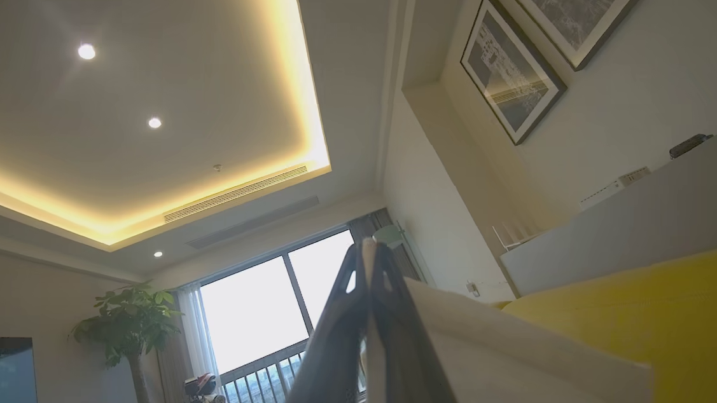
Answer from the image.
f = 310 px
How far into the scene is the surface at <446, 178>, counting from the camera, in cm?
The depth is 197.6 cm.

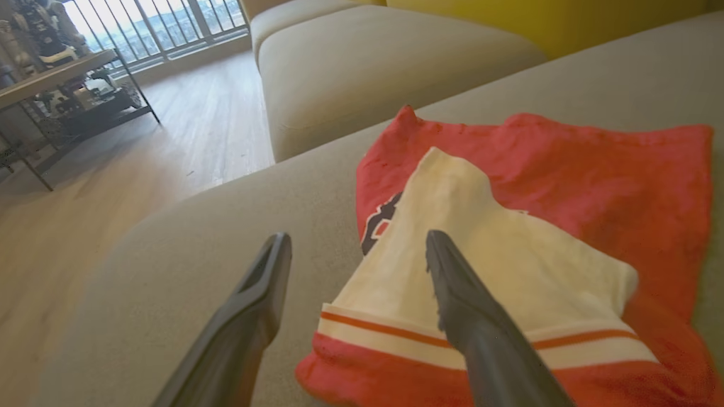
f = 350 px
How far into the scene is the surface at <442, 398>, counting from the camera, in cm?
The depth is 14.8 cm.

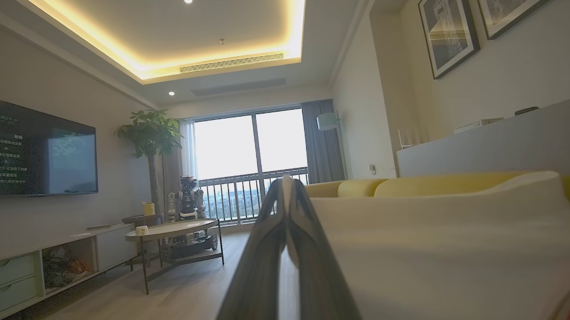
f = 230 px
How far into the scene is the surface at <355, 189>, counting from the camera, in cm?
The depth is 214.3 cm.

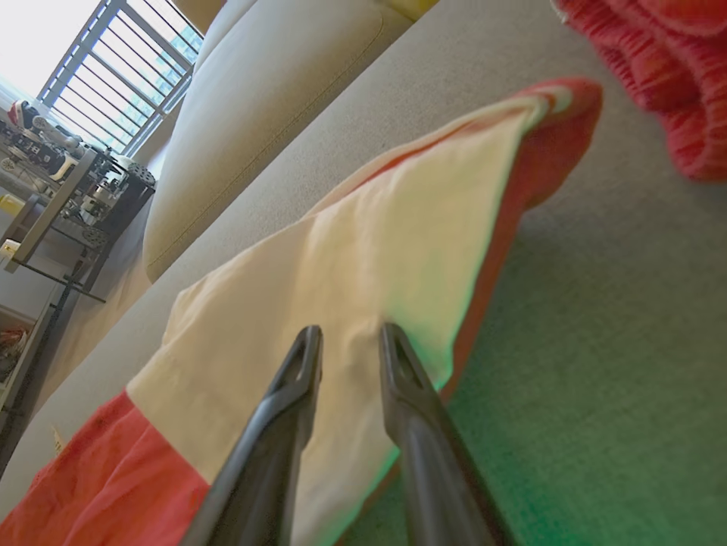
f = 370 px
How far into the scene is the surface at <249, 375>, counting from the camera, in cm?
The depth is 11.1 cm.

